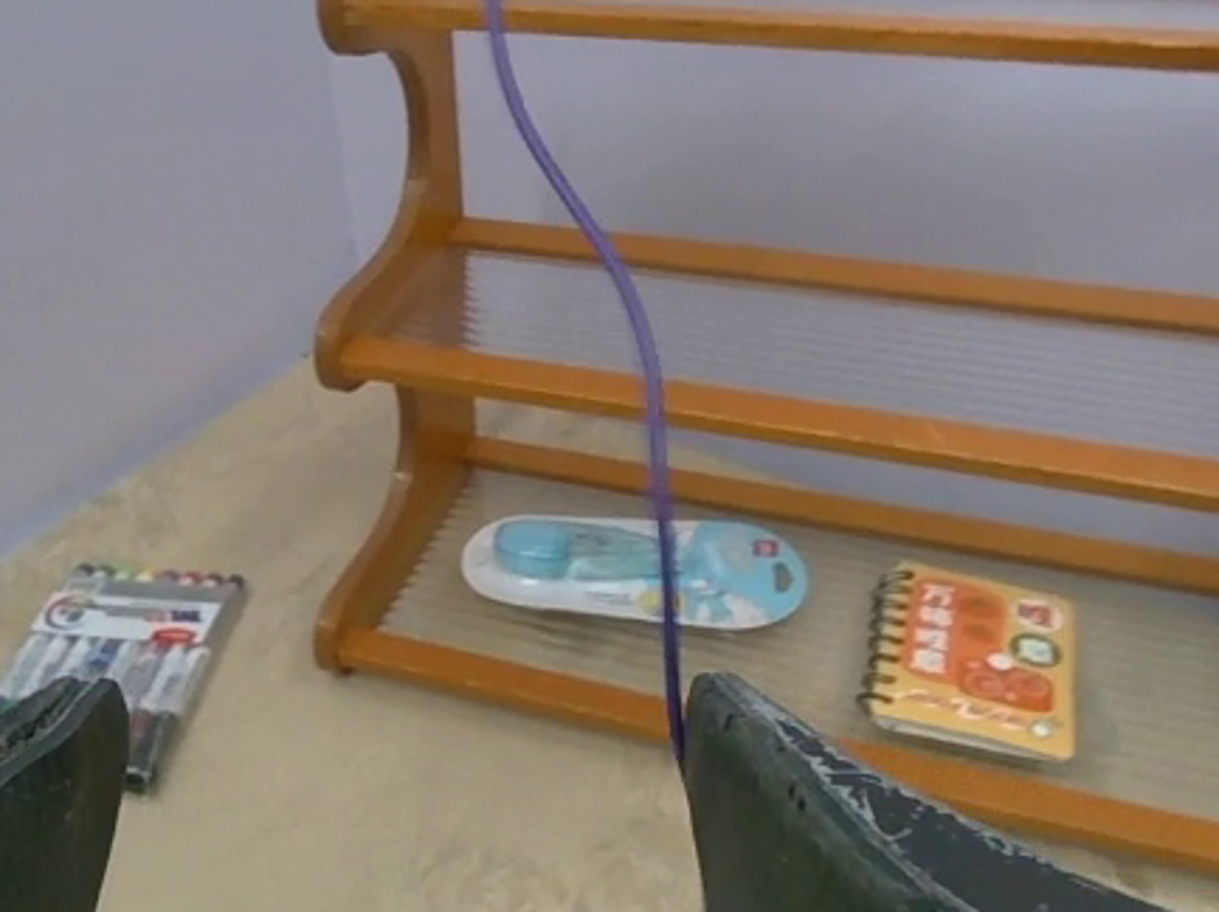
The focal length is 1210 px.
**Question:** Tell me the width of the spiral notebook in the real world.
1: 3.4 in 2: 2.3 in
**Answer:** 1

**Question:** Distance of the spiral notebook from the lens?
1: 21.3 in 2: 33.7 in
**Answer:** 1

